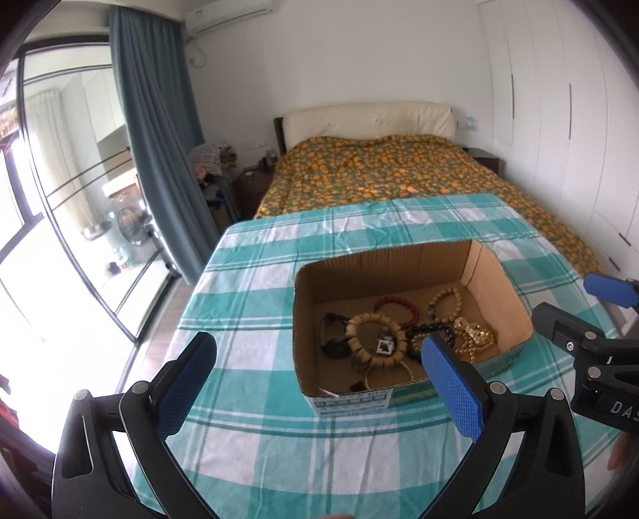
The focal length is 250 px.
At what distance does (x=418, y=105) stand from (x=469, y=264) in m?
2.206

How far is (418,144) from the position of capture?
73.11 inches

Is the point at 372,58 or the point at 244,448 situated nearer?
the point at 244,448

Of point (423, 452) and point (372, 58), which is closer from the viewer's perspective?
point (423, 452)

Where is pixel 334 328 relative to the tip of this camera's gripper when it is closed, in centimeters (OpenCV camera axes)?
(2.7, 6.0, 22.8)

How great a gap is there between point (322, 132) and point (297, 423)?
221.9cm

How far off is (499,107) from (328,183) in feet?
7.211

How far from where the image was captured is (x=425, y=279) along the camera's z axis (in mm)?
391

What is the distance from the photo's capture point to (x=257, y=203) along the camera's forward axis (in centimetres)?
237.8

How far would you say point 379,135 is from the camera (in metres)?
1.963

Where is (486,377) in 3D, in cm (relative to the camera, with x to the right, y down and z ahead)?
(22.1, 14.8, 24.2)

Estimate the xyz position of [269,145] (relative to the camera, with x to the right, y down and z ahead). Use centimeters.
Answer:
(-47.4, -119.6, 223.6)

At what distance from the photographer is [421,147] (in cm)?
184.2

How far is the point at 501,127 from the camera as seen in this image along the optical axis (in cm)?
180.2

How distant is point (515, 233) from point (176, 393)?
0.692 metres

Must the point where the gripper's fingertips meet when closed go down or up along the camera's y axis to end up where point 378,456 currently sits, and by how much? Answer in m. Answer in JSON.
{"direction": "down", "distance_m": 0.185}

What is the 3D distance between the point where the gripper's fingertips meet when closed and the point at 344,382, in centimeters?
20.7

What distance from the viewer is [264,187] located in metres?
2.278

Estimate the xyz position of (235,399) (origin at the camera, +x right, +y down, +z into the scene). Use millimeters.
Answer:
(-115, 190, 299)

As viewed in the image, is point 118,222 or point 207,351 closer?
point 207,351

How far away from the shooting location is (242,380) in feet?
1.060

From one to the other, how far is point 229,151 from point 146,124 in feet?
3.669

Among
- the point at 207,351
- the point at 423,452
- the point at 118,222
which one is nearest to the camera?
the point at 207,351

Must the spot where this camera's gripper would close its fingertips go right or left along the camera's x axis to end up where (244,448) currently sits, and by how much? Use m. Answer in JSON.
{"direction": "left", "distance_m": 0.092}

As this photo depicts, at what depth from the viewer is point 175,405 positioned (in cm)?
6.7

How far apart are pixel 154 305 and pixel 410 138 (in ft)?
8.377

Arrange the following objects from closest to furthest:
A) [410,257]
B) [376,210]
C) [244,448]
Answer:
1. [244,448]
2. [410,257]
3. [376,210]
